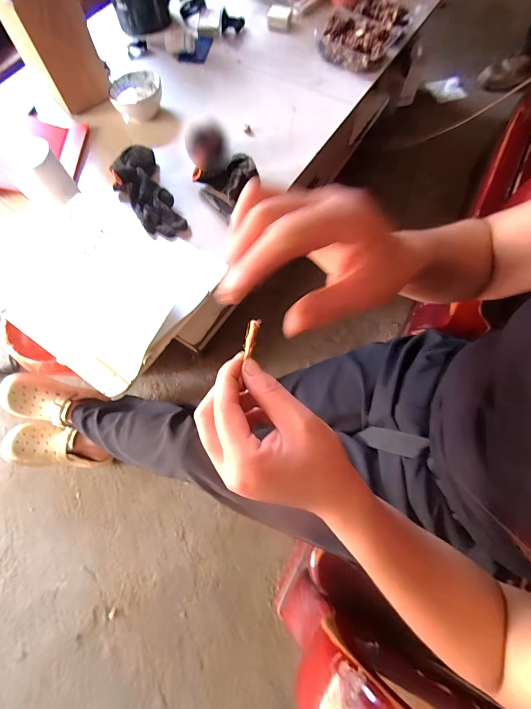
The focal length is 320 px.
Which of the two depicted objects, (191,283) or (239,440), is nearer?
(239,440)

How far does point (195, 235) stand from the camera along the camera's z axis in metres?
0.587

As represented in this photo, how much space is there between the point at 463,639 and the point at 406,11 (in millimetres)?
1184

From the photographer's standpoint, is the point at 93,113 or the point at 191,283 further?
the point at 93,113

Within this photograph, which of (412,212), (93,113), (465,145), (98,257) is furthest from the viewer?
(412,212)

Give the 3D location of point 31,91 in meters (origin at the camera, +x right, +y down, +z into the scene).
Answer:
(-0.542, -0.608, 0.682)

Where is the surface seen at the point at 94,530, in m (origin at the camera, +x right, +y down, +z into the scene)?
(-0.446, 0.452, 0.832)

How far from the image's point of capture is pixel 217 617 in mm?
787

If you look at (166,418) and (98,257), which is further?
(166,418)

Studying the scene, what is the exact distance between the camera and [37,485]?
851 mm

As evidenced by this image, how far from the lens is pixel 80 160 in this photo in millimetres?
671

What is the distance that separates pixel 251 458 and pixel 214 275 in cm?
40.9

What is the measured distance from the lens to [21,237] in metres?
0.551

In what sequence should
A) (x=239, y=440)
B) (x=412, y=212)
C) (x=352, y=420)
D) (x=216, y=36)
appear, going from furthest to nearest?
(x=412, y=212), (x=216, y=36), (x=352, y=420), (x=239, y=440)

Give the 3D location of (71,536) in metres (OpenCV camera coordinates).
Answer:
(-0.500, 0.464, 0.825)

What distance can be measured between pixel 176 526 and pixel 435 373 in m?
0.728

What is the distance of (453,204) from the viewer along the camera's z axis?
7.310 ft

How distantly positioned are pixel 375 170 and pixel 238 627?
92.74 inches

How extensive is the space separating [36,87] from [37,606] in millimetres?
1227

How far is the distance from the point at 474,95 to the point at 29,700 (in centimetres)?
239.0

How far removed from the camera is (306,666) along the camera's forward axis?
408 mm

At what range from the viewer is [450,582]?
261mm

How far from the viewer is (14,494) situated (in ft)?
2.764
